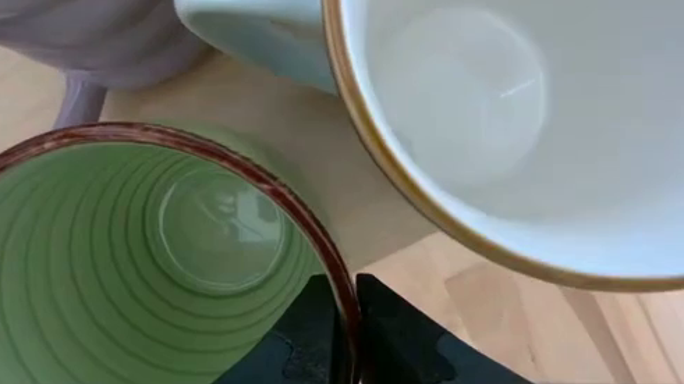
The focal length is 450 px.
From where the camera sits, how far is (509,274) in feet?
1.104

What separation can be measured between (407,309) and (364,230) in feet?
0.357

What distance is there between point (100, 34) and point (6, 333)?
0.087 m

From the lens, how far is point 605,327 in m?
0.337

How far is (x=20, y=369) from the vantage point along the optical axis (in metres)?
0.107

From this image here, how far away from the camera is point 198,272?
0.167 metres

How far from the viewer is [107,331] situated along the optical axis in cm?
13.0

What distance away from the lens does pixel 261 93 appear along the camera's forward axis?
0.191 m

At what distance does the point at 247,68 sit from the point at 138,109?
5.1 centimetres

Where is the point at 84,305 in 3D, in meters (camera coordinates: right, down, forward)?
(-0.077, 0.034, 0.127)

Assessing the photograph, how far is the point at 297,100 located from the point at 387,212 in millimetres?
61

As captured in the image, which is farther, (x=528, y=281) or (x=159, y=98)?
(x=528, y=281)

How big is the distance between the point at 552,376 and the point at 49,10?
37.2 cm

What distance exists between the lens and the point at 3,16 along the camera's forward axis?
102 millimetres

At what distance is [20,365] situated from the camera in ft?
0.351

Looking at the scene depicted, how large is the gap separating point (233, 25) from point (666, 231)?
0.094 meters

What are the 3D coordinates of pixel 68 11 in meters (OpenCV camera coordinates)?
(-0.072, -0.048, 0.115)

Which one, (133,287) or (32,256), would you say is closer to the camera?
(32,256)

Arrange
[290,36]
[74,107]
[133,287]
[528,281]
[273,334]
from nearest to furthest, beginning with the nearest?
[273,334] → [290,36] → [133,287] → [74,107] → [528,281]

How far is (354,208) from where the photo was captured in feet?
0.634

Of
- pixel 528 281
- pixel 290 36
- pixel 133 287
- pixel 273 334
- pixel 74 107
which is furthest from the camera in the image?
pixel 528 281

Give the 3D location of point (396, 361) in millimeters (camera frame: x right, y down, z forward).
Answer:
(9, 27, 71)

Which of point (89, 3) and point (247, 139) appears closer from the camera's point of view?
point (89, 3)
